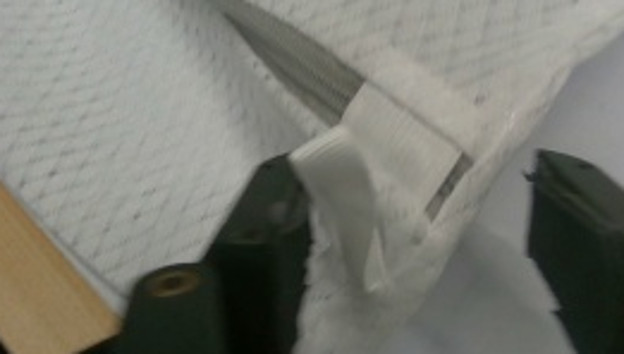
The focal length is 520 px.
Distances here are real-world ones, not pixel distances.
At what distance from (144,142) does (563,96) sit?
0.421 ft

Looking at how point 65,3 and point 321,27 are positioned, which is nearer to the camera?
point 321,27

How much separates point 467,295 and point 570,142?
5.2cm

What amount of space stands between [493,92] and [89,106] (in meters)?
0.131

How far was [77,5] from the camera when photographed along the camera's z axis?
0.631 ft

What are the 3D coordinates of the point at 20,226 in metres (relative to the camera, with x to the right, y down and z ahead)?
(-0.093, 0.016, 0.181)

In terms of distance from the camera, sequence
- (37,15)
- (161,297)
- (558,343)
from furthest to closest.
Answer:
1. (37,15)
2. (558,343)
3. (161,297)

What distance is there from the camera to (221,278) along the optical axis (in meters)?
0.075

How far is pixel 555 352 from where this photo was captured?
0.129 m

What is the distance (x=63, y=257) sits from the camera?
0.569 ft

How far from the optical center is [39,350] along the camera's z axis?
168 mm

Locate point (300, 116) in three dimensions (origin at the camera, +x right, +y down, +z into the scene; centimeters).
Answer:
(-0.3, -1.7, 15.0)

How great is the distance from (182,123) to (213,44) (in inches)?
1.08

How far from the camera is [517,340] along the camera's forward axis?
13.1 centimetres

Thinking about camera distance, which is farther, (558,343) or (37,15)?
(37,15)

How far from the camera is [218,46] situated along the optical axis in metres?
0.171

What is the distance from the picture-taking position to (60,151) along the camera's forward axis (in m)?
0.174

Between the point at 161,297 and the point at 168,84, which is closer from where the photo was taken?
the point at 161,297

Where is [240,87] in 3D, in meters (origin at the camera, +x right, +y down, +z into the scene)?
(-0.022, -0.028, 0.166)

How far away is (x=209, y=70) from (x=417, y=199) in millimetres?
96

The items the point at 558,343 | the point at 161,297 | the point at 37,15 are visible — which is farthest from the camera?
the point at 37,15

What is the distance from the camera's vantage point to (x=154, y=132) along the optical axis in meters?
0.171

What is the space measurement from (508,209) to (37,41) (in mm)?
166
